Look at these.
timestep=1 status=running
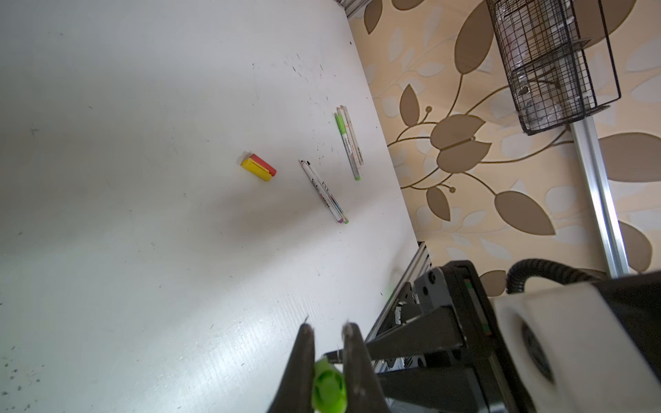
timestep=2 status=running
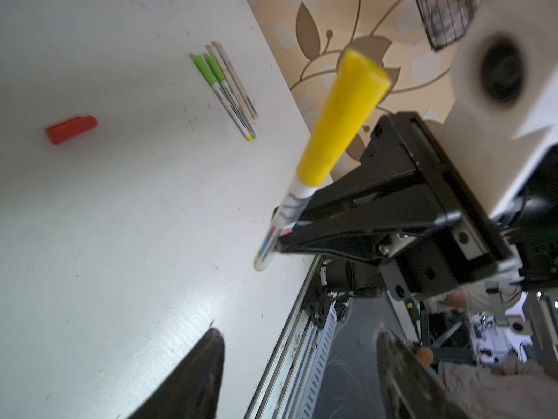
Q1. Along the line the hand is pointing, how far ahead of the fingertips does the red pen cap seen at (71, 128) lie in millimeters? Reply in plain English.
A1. I'd say 168 millimeters.

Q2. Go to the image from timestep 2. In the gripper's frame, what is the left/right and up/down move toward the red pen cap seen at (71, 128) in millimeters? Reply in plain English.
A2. That's 213 millimeters left and 53 millimeters up.

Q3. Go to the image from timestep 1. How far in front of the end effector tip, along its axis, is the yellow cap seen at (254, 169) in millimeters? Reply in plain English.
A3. 240 millimeters in the pointing direction.

